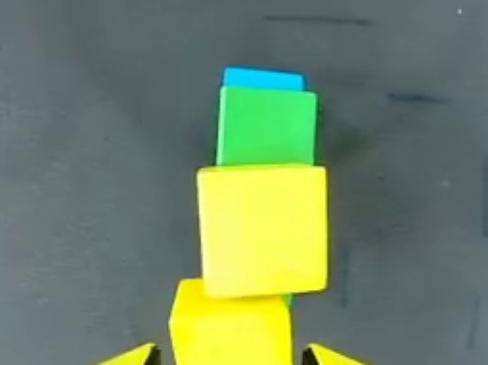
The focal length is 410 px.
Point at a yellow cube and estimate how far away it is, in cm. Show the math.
Location: (230, 343)
Endpoints: (171, 345), (291, 345)
Apparent size = 291 - 171 = 120 px
Actual size ≈ 3.0 cm
Distance from the camera = focal length * actual size / apparent size = 410 * 3.0 / 120 = 10.2 cm
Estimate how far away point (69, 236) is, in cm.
17.8
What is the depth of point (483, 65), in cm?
17.6
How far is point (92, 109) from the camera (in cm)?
17.1
